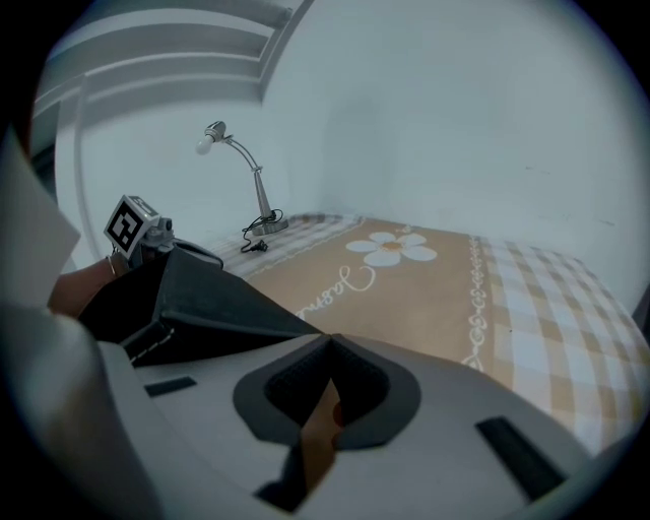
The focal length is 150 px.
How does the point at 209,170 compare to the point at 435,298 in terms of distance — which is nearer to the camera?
the point at 435,298

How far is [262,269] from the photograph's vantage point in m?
0.274

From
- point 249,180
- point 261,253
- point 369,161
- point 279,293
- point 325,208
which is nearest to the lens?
point 279,293

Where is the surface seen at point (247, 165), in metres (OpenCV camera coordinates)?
(-0.425, -0.483, 0.656)

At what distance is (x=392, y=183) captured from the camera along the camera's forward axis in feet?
1.294

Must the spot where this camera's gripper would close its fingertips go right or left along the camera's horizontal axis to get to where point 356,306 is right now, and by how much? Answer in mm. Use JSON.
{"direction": "right", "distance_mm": 36}

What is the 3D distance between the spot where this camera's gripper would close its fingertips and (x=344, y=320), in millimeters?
45

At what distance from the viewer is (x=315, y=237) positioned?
41.3cm

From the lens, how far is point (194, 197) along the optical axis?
52.5 cm

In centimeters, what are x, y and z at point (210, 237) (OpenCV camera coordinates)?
(-56.7, -10.4, 61.5)

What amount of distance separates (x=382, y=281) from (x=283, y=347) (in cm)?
15.2

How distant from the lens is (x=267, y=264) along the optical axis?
0.954 feet

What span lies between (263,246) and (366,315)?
0.311m

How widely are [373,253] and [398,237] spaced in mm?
107

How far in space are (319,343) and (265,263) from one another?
0.248 metres

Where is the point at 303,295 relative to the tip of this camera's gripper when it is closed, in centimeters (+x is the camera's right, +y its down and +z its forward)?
(-2.7, -0.7, 8.4)

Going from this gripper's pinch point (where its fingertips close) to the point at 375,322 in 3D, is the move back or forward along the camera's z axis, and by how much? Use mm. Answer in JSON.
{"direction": "forward", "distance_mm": 30}

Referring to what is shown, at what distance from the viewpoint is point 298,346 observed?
0.260 feet

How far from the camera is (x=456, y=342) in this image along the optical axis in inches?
3.82

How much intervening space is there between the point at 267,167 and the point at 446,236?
0.872m

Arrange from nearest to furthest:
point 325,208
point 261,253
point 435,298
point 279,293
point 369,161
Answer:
point 435,298 < point 279,293 < point 261,253 < point 369,161 < point 325,208

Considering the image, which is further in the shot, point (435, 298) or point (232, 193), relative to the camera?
point (232, 193)

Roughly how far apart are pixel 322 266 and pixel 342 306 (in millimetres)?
103

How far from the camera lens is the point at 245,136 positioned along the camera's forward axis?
60.4 centimetres

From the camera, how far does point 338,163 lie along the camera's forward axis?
1.572 ft

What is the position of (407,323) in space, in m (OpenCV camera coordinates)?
(0.073, 0.061, 0.128)
